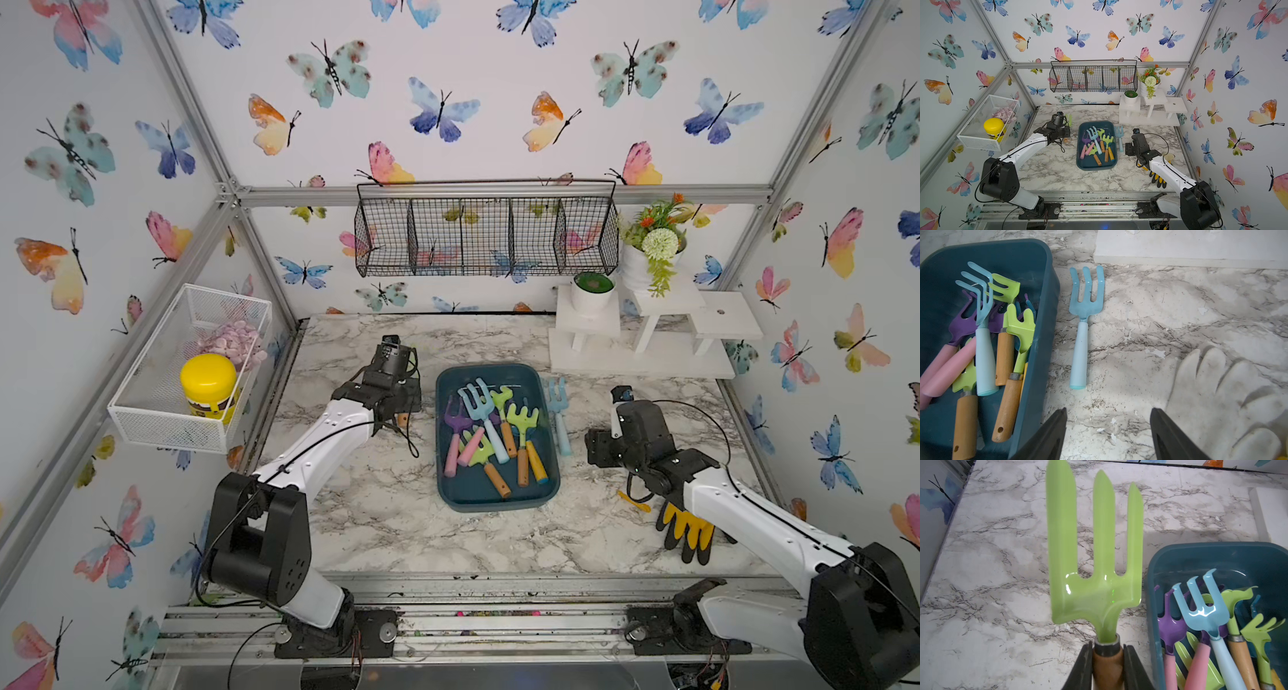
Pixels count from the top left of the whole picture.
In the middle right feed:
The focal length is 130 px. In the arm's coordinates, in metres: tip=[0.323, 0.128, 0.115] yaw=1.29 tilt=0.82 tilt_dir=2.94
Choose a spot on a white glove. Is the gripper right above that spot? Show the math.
White glove: at (1218, 399)
Going straight down, the gripper lands at: (1111, 405)
Gap right in the image ≈ 0.147 m
Gap up in the image ≈ 0.009 m
Image right, in the arm's axes = (cos(yaw), sin(yaw)) = (cos(1.29), sin(1.29)) = (0.277, 0.961)
Image up, in the arm's axes = (-sin(yaw), cos(yaw)) = (-0.961, 0.277)
Move = gap right × image right + gap up × image up = 0.147 × (0.277, 0.961) + 0.009 × (-0.961, 0.277) = (0.032, 0.144) m
Target = tip + move = (0.323, 0.128) + (0.032, 0.144) = (0.355, 0.272) m
Length of the move = √(0.032² + 0.144²) = 0.148 m
Lined up (within 0.02 m)? 0.148 ≥ 0.02, so no
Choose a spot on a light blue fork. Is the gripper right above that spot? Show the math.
Light blue fork: at (1083, 325)
Going straight down, the gripper lands at: (1111, 405)
Gap right in the image ≈ -0.046 m
Gap up in the image ≈ 0.116 m
Image right, in the arm's axes = (cos(yaw), sin(yaw)) = (cos(1.29), sin(1.29)) = (0.277, 0.961)
Image up, in the arm's axes = (-sin(yaw), cos(yaw)) = (-0.961, 0.277)
Move = gap right × image right + gap up × image up = -0.046 × (0.277, 0.961) + 0.116 × (-0.961, 0.277) = (-0.124, -0.012) m
Target = tip + move = (0.323, 0.128) + (-0.124, -0.012) = (0.199, 0.116) m
Length of the move = √((-0.124)² + (-0.012)²) = 0.125 m
Lined up (within 0.02 m)? 0.125 ≥ 0.02, so no
